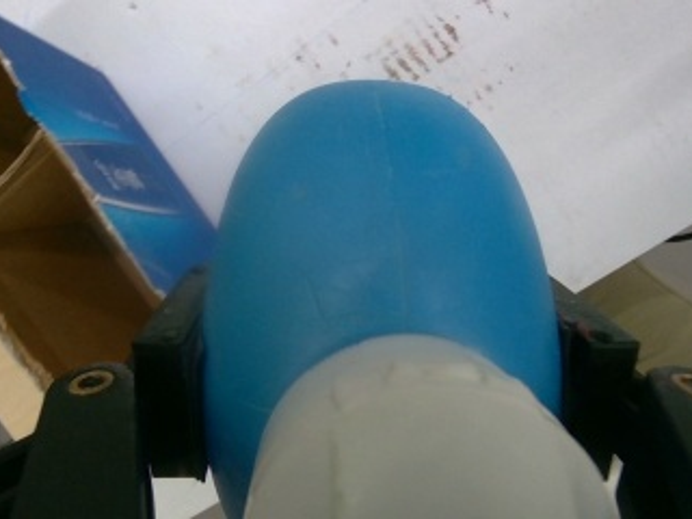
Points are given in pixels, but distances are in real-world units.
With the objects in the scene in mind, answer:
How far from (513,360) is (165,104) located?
0.398 m

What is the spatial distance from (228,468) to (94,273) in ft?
1.147

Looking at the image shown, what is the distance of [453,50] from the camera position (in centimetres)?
38.5

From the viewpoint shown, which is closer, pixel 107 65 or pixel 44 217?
pixel 44 217

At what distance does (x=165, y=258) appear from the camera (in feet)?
0.928

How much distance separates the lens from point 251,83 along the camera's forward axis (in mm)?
393

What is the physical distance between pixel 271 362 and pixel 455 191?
4.3cm

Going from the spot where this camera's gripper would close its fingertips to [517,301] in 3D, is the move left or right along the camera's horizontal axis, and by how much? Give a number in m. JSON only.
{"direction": "right", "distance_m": 0.027}

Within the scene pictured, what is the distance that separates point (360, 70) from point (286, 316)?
355mm

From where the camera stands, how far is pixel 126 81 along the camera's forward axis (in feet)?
1.298

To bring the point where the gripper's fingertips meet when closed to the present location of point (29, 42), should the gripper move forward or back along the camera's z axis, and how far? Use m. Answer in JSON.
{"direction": "forward", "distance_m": 0.178}

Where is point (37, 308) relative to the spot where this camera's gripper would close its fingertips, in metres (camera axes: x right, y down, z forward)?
(-0.204, 0.024, 0.180)

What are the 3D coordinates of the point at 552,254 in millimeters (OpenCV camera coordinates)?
(173, -5, 405)

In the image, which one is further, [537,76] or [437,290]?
[537,76]

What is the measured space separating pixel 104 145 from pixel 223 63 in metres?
0.140

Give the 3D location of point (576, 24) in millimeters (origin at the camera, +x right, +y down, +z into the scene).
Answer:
(181, -185, 380)

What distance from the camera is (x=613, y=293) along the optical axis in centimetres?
50.3

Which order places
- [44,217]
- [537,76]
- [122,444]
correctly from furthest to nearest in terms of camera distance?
1. [537,76]
2. [44,217]
3. [122,444]

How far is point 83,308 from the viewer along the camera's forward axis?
0.335 m

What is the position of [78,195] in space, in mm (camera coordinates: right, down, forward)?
(-206, -49, 349)

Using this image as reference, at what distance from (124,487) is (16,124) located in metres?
0.439

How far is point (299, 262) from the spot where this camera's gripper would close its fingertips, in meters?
0.038

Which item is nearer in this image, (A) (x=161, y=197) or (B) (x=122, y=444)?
(B) (x=122, y=444)

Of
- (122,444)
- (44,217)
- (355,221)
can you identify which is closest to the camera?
(122,444)

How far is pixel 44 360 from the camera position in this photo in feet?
0.891

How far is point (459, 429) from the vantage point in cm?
5.4

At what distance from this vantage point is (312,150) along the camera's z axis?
3.38 inches
